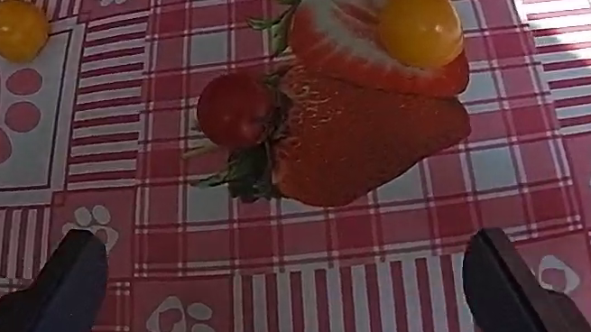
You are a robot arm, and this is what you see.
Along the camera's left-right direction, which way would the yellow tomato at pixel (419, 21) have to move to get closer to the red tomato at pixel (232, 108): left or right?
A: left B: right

A

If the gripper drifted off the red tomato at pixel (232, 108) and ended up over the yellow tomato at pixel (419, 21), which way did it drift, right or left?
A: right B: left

A

